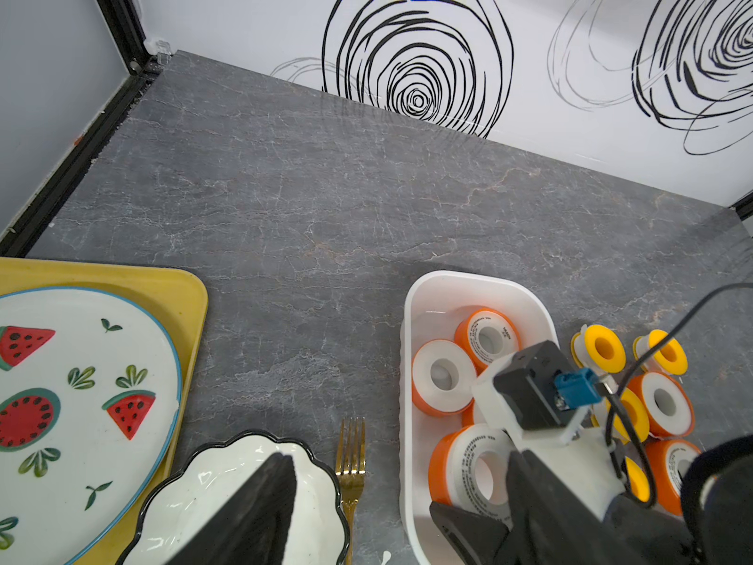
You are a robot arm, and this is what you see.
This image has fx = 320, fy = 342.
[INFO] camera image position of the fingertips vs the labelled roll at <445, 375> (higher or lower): Lower
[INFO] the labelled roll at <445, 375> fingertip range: 24.5 centimetres
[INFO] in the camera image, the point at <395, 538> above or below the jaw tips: Below
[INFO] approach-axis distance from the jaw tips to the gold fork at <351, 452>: 13.2 centimetres
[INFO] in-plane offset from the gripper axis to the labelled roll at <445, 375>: Right: 4.8 centimetres, down: 14.1 centimetres
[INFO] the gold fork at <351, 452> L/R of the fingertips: Left
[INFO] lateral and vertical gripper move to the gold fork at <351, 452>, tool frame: Left: 4.4 centimetres, down: 17.0 centimetres
